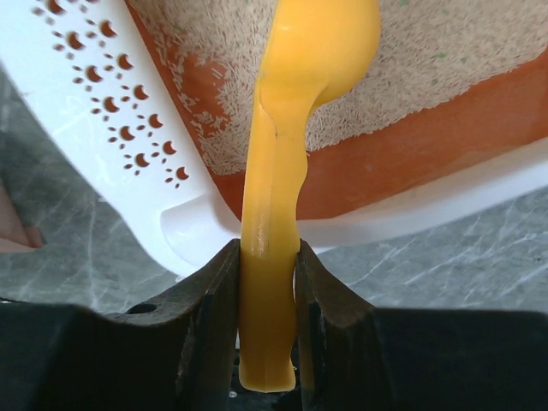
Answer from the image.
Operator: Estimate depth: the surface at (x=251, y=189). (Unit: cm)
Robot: About 12.5 centimetres.
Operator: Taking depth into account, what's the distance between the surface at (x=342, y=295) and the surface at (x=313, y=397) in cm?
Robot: About 2.4 centimetres.
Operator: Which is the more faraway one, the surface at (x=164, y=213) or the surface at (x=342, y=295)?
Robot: The surface at (x=164, y=213).
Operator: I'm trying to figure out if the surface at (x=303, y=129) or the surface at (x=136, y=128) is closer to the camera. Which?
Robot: The surface at (x=303, y=129).
